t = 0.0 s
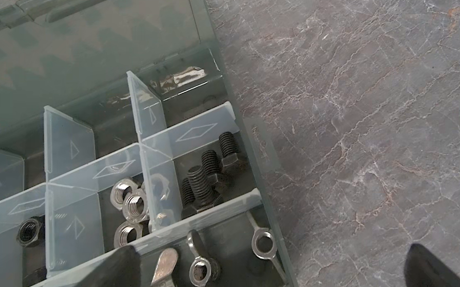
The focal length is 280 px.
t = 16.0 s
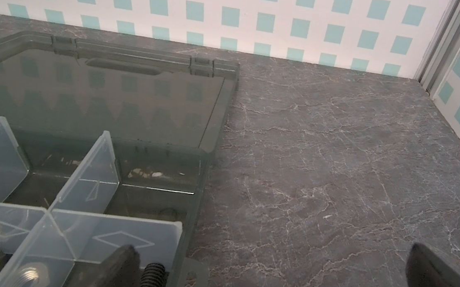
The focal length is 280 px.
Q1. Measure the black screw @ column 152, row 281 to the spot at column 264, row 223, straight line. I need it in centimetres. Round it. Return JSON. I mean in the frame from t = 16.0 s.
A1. {"answer_cm": 9}

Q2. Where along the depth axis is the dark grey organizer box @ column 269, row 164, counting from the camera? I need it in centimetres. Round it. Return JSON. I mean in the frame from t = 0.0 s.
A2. {"answer_cm": 25}

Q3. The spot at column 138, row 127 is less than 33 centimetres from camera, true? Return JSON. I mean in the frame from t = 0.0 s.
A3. {"answer": true}

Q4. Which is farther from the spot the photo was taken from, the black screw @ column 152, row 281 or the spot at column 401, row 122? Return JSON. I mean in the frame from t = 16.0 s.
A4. {"answer": "spot at column 401, row 122"}

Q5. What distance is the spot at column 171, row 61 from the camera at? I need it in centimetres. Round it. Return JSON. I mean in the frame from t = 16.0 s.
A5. {"answer_cm": 40}

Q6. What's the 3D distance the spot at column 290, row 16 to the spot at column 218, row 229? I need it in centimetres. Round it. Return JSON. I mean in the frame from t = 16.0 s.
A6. {"answer_cm": 35}

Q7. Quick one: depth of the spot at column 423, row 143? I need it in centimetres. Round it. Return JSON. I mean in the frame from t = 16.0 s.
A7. {"answer_cm": 31}

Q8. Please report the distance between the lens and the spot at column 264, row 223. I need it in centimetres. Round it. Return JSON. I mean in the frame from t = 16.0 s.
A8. {"answer_cm": 24}

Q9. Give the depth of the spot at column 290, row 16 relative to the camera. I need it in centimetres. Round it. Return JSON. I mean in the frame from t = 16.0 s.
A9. {"answer_cm": 44}

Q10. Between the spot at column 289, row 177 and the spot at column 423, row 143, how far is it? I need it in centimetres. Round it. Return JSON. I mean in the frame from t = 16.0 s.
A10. {"answer_cm": 19}

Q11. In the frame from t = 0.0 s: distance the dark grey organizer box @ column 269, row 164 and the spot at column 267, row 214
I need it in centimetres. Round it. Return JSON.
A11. {"answer_cm": 6}

